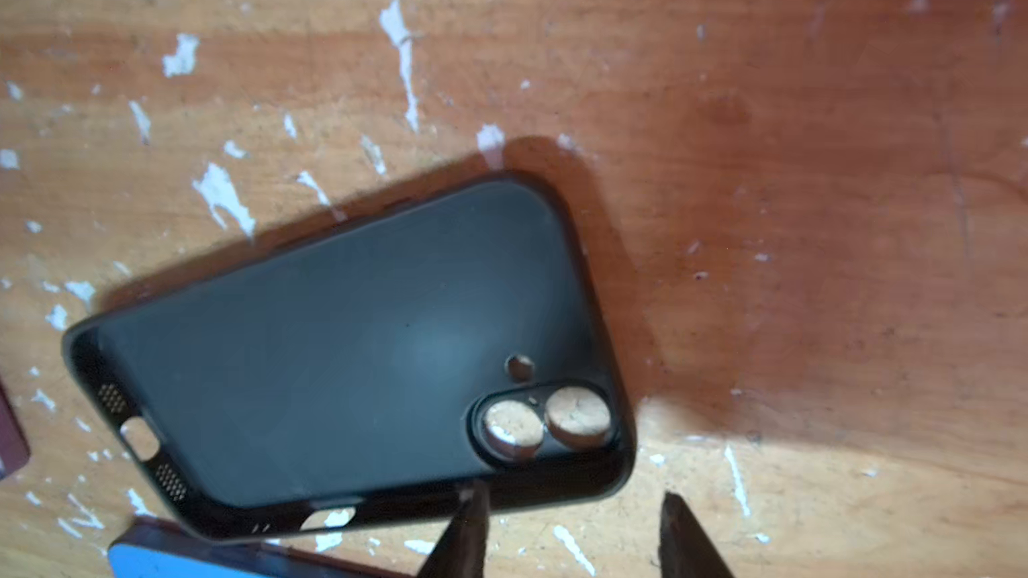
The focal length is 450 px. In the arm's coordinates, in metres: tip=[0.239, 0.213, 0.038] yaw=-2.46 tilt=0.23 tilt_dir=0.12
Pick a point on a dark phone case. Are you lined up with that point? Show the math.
Dark phone case: pixel (313, 373)
Where the gripper would land: (585, 444)
Error right in the image ≈ -0.074 m
Error up in the image ≈ 0.012 m
Image right, in the arm's axes = (cos(yaw), sin(yaw)) = (cos(-2.46), sin(-2.46)) = (-0.777, -0.630)
Image up, in the arm's axes = (-sin(yaw), cos(yaw)) = (0.630, -0.777)
Move = error right × image right + error up × image up = -0.074 × (-0.777, -0.630) + 0.012 × (0.630, -0.777) = (0.065, 0.037) m
Goal = tip + move = (0.239, 0.213) + (0.065, 0.037) = (0.304, 0.250) m
Distance to move = √(0.065² + 0.037²) = 0.075 m
Lined up (within 0.02 m)? 0.075 ≥ 0.02, so no
